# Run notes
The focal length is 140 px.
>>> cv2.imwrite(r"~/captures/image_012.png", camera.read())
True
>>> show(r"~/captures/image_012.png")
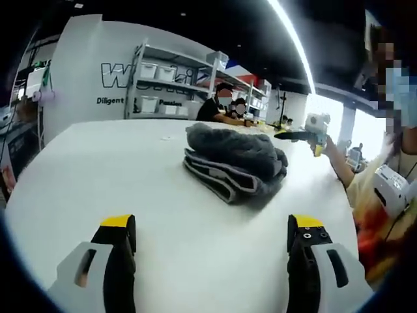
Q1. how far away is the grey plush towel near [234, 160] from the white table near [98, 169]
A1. That's roughly 0.25 metres.

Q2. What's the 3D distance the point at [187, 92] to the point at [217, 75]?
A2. Around 0.90 metres, point to point.

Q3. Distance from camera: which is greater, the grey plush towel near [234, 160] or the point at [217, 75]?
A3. It would be the point at [217, 75].

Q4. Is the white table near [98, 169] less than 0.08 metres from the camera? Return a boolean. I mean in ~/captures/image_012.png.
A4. False

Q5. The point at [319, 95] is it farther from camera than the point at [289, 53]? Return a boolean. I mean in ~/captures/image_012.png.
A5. True

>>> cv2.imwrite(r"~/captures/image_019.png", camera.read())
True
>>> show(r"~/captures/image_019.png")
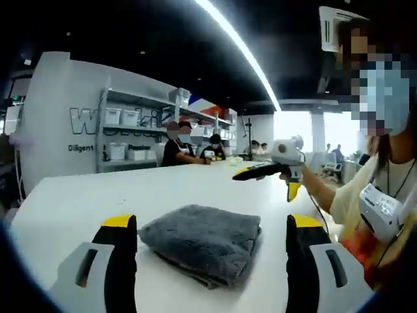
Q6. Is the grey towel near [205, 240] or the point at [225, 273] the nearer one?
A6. That would be the point at [225, 273].

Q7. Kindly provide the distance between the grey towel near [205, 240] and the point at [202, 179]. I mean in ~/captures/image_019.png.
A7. Roughly 0.64 metres in a straight line.

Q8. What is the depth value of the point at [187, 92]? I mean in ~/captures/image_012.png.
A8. Maybe 2.93 metres.

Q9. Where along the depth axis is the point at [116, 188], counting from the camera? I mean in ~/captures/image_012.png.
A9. The point at [116, 188] sits about 0.16 metres away.

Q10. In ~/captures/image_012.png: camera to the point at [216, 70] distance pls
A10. The camera is 2.62 metres from the point at [216, 70].

